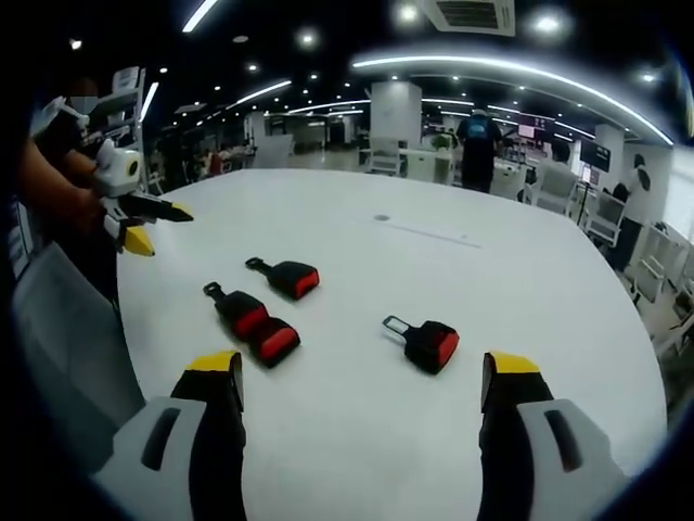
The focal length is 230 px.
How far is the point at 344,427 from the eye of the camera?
162 mm

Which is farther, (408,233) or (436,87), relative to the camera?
(436,87)

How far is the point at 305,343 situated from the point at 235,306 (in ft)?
0.33

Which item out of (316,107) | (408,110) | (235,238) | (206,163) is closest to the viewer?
(235,238)

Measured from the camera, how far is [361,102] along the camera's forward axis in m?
4.35

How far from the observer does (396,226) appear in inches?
22.08

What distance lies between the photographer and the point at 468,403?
172 millimetres

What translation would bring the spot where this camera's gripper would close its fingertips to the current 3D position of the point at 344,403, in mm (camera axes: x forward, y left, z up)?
(59, 13, -76)

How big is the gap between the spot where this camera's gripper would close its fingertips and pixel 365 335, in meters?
0.14

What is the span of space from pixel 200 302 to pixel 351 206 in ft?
1.68

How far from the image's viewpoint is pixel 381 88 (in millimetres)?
3421

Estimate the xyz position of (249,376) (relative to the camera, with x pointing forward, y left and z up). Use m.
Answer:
(0.203, 0.110, -0.127)

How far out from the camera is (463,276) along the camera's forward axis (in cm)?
37.4

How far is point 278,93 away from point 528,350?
5.93 metres

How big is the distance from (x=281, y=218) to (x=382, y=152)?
2.29 meters

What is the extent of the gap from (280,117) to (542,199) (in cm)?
568.3

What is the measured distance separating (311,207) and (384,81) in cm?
412.2

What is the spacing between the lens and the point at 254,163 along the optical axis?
1.60 meters

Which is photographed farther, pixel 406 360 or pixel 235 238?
pixel 235 238

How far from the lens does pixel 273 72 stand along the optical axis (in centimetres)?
321.7

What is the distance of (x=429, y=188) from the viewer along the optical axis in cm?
97.4

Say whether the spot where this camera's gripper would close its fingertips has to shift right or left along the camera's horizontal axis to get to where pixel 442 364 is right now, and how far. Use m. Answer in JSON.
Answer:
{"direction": "right", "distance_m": 0.087}

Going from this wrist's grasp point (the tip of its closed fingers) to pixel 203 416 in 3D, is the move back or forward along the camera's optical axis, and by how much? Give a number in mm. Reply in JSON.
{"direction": "back", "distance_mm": 74}

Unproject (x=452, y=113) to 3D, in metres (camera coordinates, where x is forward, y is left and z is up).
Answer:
(3.940, -2.155, 3.115)

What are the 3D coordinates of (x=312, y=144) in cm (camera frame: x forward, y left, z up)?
(516.7, 100.9, 277.9)

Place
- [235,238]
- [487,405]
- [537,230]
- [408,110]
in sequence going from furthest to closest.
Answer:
[408,110] → [537,230] → [235,238] → [487,405]

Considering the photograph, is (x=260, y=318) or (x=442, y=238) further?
(x=442, y=238)
